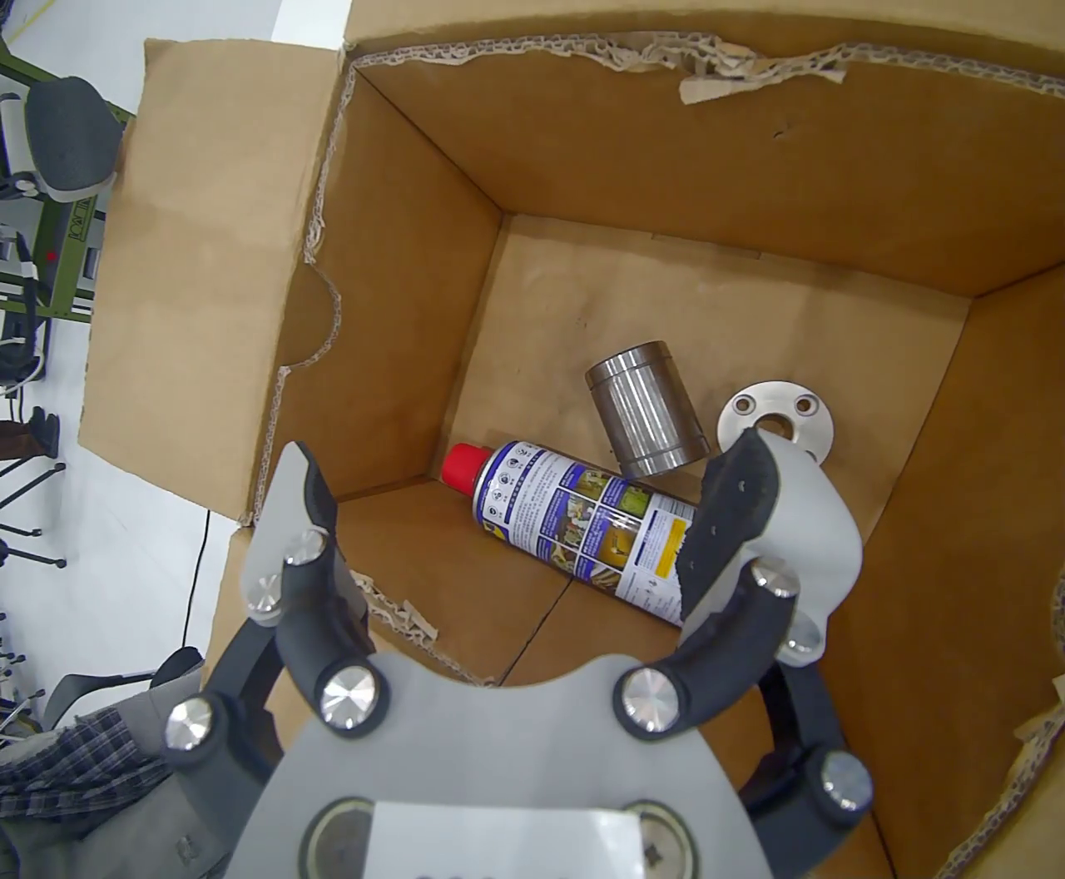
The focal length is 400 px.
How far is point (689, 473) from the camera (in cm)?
25.7
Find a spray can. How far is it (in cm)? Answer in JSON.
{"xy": [583, 533], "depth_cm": 22.1}
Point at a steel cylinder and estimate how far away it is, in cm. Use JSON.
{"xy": [645, 409], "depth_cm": 21.8}
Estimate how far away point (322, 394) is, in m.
0.21
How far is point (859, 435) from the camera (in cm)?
22.0
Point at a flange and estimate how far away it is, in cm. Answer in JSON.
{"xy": [775, 419], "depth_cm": 23.2}
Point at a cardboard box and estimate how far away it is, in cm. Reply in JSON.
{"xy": [400, 292], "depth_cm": 23.4}
